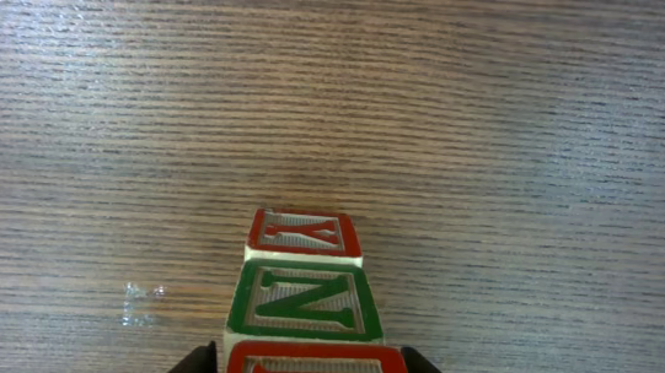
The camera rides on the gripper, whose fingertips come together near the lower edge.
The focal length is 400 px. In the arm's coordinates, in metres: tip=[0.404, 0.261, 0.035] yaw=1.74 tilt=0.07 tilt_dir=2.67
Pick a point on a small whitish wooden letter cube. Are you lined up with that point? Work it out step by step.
Small whitish wooden letter cube: at (302, 301)
Spot straight below the gripper: (301, 273)
Gap right in the picture ~ -0.001 m
Gap up in the picture ~ 0.020 m (measured in the arm's xy plane; from this camera angle, the point appears below the landing spot)
Picture right, in the arm's axes = (cos(yaw), sin(yaw)) = (cos(1.74), sin(1.74)) = (-0.168, 0.986)
Picture up, in the arm's axes = (-sin(yaw), cos(yaw)) = (-0.986, -0.168)
Move = gap right * picture right + gap up * picture up = -0.001 * (-0.168, 0.986) + 0.020 * (-0.986, -0.168) = (-0.020, -0.004) m
Goal = tip + move = (0.404, 0.261) + (-0.020, -0.004) = (0.384, 0.257) m
Distance to move = sqrt((-0.020)**2 + (-0.004)**2) = 0.02040 m
Lined up (within 0.02 m)? 0.02040 >= 0.02, so no
